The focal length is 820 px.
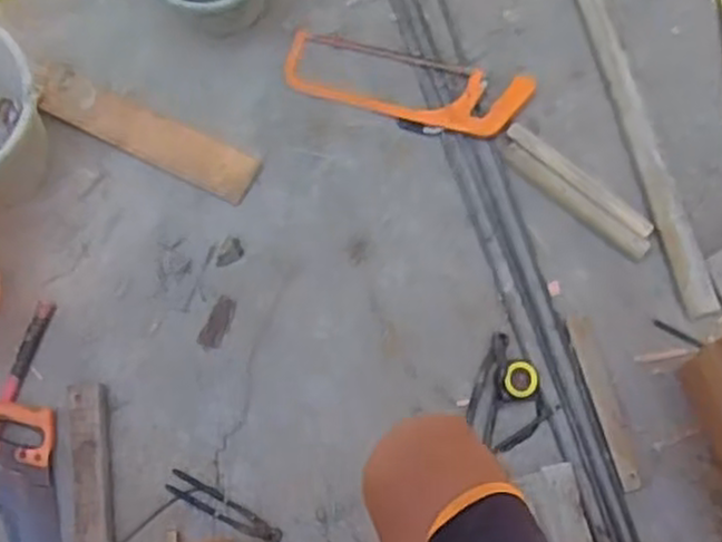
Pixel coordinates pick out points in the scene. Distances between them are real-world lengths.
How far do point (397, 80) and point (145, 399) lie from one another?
701 millimetres

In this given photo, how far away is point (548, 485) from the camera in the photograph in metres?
1.27

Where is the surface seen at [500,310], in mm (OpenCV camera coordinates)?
(230, 72, 1384)

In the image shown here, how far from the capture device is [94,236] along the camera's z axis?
147.5cm

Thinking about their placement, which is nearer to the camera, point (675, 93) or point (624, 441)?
point (624, 441)

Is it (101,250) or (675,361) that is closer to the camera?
(675,361)

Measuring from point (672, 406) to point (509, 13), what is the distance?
0.71 metres

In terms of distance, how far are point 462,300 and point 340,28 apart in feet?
1.75

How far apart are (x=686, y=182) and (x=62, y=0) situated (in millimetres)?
1129

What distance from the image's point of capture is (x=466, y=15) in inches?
59.59

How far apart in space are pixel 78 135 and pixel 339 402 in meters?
0.67

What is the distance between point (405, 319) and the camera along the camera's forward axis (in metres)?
1.39

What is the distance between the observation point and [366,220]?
1.44m

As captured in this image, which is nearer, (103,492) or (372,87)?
(103,492)

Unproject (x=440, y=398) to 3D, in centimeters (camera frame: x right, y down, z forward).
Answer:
(13.2, 21.6, 136.2)

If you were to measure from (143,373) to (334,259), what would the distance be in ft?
1.26

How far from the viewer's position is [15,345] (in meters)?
1.41

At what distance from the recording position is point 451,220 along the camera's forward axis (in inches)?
56.02

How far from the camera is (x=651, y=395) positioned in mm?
1329

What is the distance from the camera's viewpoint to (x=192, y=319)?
142.7 centimetres

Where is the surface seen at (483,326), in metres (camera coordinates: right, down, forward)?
(0.201, 0.097, 1.381)
